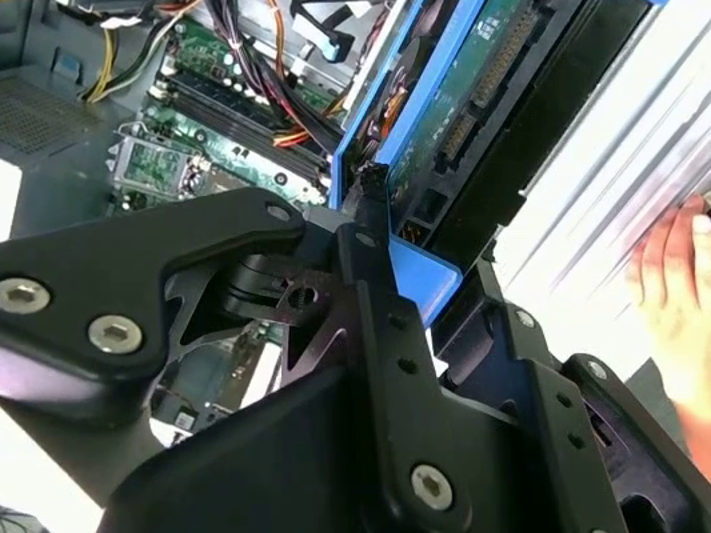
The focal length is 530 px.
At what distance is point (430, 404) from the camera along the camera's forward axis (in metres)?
0.077

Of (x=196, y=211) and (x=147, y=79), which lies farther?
(x=147, y=79)

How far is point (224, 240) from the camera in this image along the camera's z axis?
0.094m

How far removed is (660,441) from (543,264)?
1.354ft

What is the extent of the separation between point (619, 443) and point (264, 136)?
0.387m

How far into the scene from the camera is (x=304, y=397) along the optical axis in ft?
0.251

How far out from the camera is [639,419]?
4.01 inches

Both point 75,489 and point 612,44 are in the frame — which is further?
point 612,44

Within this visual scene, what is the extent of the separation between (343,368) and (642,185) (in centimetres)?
44.8

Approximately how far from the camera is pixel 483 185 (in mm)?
125

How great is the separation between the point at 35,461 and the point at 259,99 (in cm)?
37.8

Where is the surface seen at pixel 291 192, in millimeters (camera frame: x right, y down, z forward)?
(-55, -65, 465)

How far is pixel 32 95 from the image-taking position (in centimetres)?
39.9

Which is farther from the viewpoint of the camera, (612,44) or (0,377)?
(612,44)

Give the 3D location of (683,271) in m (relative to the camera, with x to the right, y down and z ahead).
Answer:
(0.271, 0.004, 0.424)

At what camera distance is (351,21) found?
40.9 cm

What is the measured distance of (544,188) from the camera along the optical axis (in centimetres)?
45.6

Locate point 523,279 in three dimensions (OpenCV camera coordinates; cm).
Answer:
(16.1, 1.2, 50.1)

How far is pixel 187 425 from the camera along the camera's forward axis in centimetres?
41.9

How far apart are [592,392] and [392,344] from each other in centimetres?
5.1

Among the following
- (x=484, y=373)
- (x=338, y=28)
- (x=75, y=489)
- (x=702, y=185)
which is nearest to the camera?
(x=75, y=489)

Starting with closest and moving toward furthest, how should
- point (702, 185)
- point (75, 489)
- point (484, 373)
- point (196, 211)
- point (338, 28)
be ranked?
point (75, 489)
point (196, 211)
point (484, 373)
point (338, 28)
point (702, 185)

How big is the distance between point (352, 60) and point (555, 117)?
337 mm
